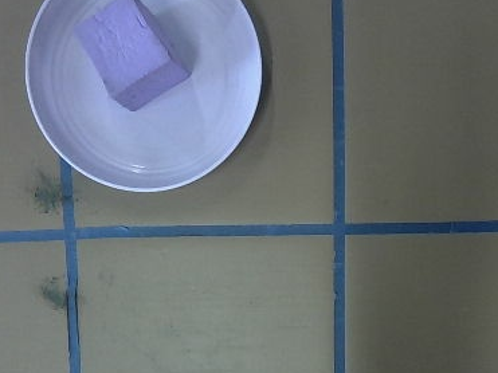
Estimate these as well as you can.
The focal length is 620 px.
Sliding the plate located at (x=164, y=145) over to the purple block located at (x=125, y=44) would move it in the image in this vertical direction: up.
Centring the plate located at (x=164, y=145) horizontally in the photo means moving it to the right.
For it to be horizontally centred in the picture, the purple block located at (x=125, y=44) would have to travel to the right.
